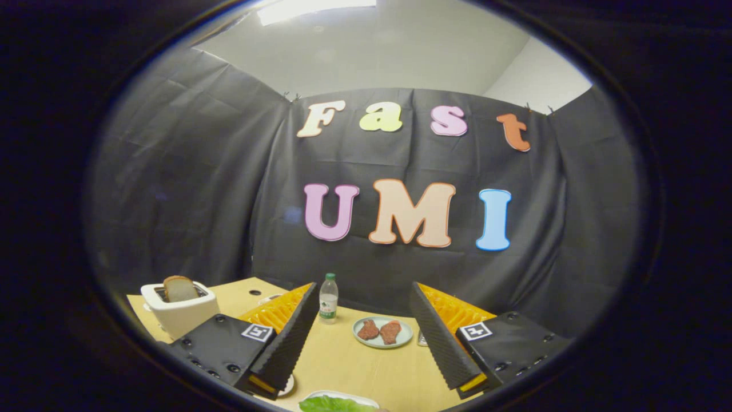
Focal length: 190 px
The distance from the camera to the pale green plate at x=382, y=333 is 50.3 centimeters.
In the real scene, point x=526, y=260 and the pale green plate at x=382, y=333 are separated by 76.4 centimeters, point to point.
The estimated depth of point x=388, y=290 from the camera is 78.1 centimeters.
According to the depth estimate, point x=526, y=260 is 65.1 centimeters from the camera.
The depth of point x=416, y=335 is 51.0 centimeters.
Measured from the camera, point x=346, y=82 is 164.9 centimeters away.
